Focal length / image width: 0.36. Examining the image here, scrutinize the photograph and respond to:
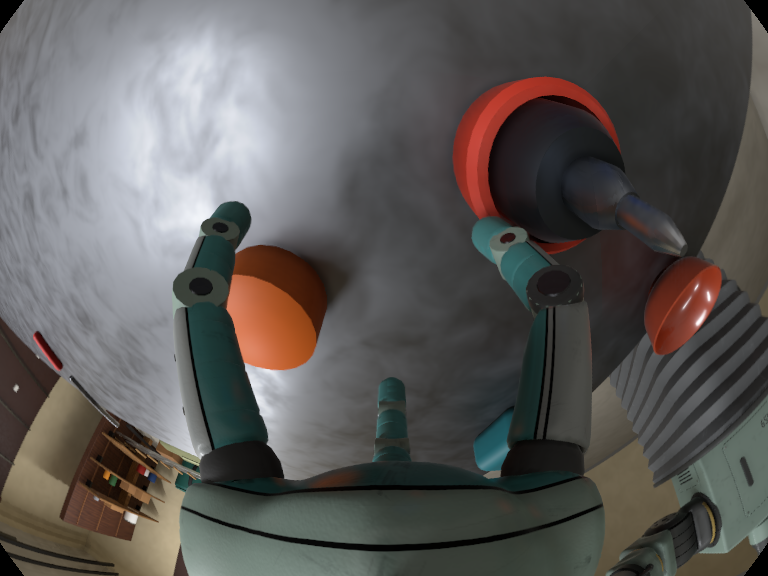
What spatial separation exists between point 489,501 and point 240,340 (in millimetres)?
184

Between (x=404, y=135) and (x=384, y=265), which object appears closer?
(x=404, y=135)

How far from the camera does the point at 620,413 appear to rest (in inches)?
85.76

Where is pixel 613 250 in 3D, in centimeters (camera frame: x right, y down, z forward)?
(19.1, -3.1, 17.5)

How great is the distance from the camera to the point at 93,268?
19.8 cm

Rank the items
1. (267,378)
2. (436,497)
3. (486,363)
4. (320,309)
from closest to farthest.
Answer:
(436,497)
(320,309)
(486,363)
(267,378)

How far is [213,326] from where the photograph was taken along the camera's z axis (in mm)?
60

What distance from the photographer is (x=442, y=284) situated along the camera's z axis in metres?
0.200

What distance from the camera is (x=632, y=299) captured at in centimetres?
20.3

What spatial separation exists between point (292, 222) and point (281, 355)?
0.090 meters

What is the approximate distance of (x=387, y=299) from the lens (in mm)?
209

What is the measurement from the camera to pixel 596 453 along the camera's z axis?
3019 millimetres

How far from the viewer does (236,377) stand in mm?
55

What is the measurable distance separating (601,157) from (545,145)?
0.028m

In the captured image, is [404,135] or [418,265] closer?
[404,135]

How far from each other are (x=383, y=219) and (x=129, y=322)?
34.0 centimetres

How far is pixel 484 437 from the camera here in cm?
31.1

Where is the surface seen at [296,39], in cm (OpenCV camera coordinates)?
(-4.9, -14.0, 10.7)

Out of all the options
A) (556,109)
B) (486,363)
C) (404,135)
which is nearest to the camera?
(556,109)

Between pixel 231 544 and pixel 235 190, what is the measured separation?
18.8 cm

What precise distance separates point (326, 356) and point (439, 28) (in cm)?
26.6

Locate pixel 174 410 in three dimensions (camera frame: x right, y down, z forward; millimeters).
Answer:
(-385, 225, 373)

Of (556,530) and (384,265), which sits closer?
(556,530)
